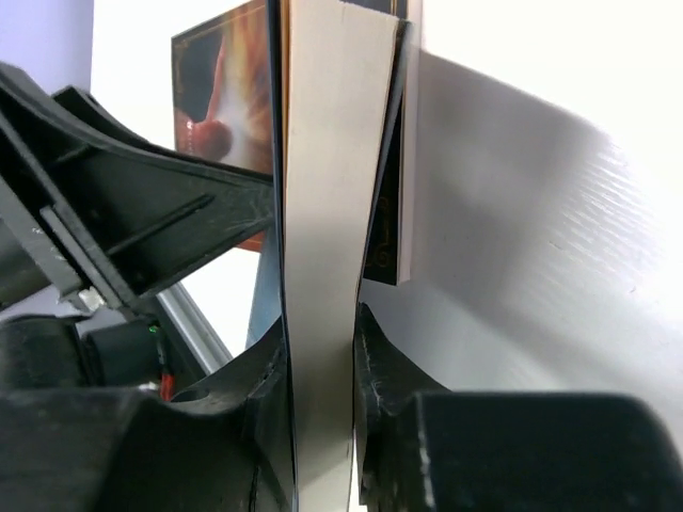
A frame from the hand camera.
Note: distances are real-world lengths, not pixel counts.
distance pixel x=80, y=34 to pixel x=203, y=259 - 0.418 metres
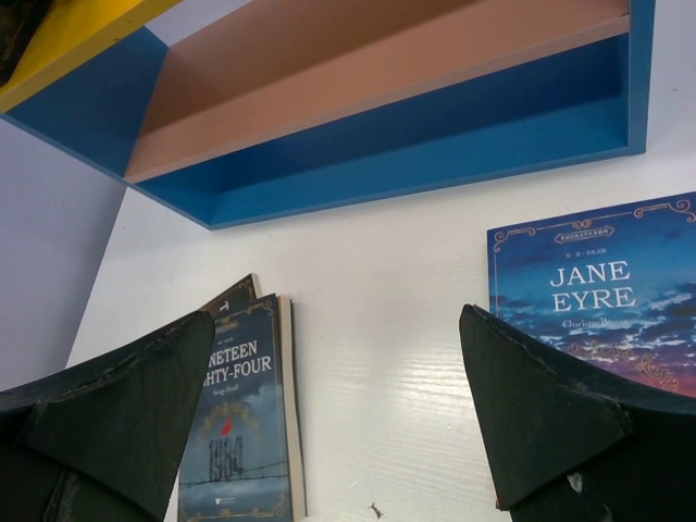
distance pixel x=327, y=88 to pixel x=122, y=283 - 0.491 metres
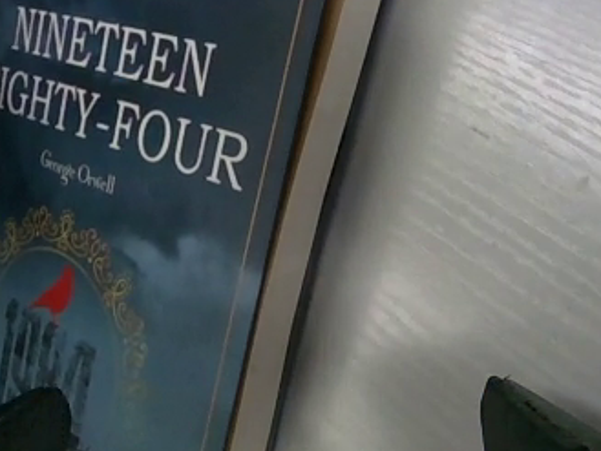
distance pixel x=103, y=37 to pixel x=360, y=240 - 0.087 metres
